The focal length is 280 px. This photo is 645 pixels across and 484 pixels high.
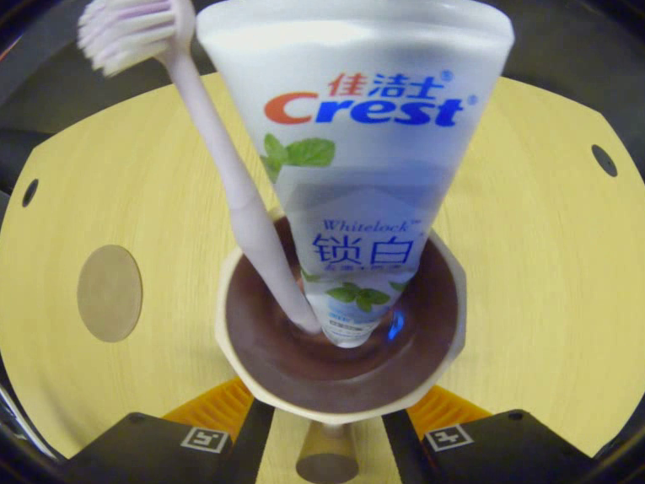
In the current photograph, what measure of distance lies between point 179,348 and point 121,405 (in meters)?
0.087

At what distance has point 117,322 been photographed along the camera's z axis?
157 mm

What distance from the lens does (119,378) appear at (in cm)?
14.0

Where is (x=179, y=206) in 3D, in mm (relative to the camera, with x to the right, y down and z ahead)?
(-108, -34, 190)

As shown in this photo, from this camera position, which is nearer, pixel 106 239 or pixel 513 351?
pixel 513 351

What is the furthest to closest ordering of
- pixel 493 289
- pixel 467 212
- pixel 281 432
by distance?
pixel 467 212
pixel 493 289
pixel 281 432

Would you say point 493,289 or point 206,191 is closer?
point 493,289

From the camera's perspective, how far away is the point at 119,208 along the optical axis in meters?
0.197

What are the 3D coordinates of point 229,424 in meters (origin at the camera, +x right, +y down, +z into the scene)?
(-0.032, 0.070, 0.071)

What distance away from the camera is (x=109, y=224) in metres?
0.192

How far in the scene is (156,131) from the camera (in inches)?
9.24

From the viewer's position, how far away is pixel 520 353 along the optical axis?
129 mm

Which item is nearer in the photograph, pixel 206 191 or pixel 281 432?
pixel 281 432

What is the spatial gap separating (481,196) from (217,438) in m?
0.211

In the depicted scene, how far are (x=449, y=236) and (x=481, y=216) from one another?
3.3cm

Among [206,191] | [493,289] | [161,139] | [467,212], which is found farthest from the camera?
[161,139]

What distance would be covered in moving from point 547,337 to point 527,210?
0.345 ft

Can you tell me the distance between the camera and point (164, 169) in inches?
8.20

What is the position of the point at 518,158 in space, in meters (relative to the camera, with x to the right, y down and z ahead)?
(0.169, -0.088, 0.188)

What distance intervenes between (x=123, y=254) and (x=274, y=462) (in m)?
0.203

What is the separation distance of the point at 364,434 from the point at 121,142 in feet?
1.255

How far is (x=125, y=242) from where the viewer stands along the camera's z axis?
0.183m

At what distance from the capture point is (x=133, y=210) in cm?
19.4
